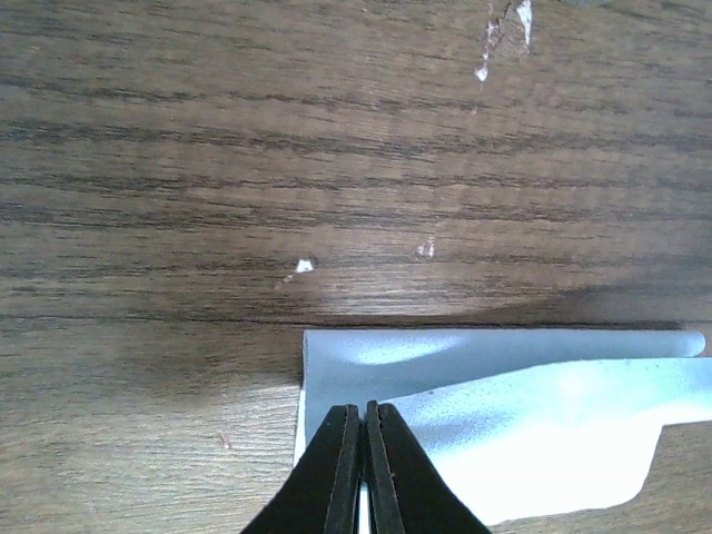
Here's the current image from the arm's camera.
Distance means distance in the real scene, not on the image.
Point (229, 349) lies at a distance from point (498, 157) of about 88 mm.
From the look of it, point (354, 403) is 118 mm from the camera.
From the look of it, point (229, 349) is 112 mm from the camera.
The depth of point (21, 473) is 106 mm.
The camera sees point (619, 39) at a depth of 119 mm.
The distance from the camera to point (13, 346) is 99 mm.
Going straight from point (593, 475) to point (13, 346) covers 183 mm.
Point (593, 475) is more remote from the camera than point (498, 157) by 37 mm.
